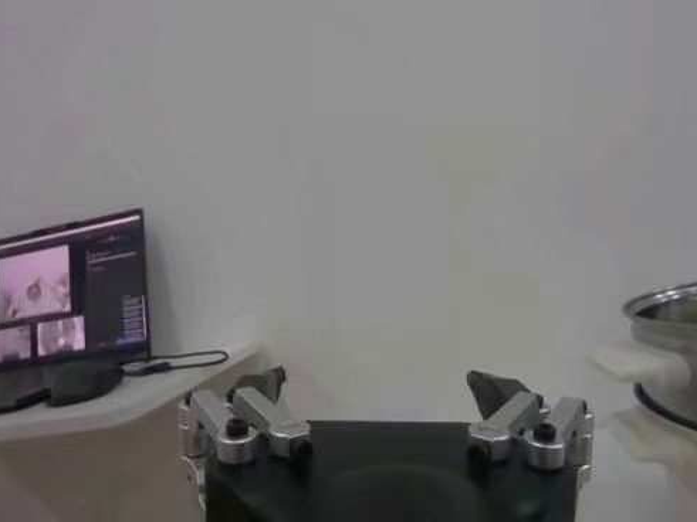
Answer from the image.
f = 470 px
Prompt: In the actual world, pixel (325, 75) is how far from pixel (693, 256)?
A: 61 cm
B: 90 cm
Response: A: 61 cm

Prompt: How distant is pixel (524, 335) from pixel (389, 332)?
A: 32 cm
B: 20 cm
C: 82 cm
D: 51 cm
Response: B: 20 cm

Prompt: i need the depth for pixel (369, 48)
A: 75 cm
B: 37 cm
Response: A: 75 cm

